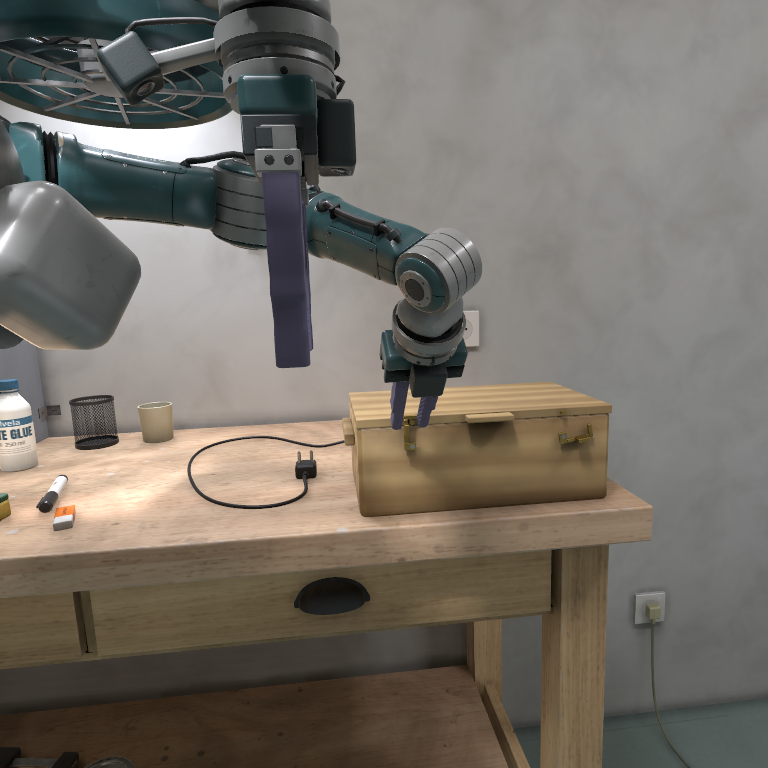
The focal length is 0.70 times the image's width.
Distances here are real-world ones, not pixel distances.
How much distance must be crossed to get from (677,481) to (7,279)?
1.514 m

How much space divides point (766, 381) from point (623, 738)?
3.270 feet

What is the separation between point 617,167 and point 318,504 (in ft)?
3.441

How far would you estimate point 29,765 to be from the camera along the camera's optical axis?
1.098 meters

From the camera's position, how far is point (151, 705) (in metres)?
1.270

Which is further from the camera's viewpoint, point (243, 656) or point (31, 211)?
point (243, 656)

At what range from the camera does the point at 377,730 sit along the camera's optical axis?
3.848 ft

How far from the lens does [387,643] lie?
4.575 feet

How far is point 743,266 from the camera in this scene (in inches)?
52.77

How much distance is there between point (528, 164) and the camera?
124.4 centimetres

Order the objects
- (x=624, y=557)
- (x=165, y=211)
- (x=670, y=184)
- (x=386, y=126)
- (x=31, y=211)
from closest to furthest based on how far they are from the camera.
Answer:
(x=31, y=211) < (x=165, y=211) < (x=386, y=126) < (x=670, y=184) < (x=624, y=557)

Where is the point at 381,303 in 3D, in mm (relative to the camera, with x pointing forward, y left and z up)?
(1257, 6, 185)

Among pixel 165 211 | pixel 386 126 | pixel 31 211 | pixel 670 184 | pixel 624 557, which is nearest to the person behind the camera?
pixel 31 211

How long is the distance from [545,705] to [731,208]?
118.3cm

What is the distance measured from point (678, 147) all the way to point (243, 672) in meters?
1.642

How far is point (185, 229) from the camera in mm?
1186

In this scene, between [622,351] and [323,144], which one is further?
[622,351]

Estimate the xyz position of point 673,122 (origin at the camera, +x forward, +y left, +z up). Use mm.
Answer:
(1266, -669, 605)

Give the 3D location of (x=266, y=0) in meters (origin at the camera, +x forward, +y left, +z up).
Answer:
(0.285, 0.061, 0.200)

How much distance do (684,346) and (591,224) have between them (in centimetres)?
38.9

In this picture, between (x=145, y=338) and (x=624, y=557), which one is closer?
(x=145, y=338)

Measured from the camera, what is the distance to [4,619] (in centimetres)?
70.4

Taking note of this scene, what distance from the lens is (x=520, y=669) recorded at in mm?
1449
